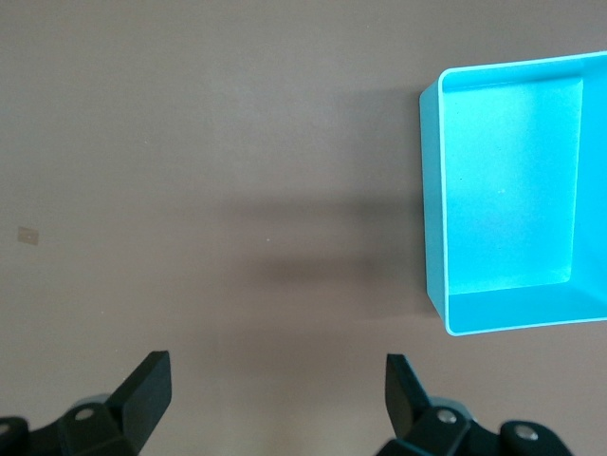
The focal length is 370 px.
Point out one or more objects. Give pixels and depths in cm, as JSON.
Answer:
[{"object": "box", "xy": [431, 210], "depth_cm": 48.5}]

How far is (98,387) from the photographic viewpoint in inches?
23.21

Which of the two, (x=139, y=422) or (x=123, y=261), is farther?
(x=123, y=261)

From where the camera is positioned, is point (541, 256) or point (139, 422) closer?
point (139, 422)

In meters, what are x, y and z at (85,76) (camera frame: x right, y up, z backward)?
(-0.295, 0.205, -0.487)

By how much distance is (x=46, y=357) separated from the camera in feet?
1.895

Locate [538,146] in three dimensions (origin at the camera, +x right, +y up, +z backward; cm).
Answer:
(32.6, 11.6, -51.0)

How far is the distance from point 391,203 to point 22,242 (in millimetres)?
545

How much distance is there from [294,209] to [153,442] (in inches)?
18.27

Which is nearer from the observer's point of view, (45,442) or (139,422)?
(45,442)

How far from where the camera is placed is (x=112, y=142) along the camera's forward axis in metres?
0.506

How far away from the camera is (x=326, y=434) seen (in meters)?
0.612

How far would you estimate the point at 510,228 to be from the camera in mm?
536

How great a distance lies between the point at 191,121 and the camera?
501 millimetres

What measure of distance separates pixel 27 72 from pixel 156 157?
0.645 ft

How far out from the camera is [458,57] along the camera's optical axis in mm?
485

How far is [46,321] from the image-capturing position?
56.4 centimetres

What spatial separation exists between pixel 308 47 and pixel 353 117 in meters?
0.107
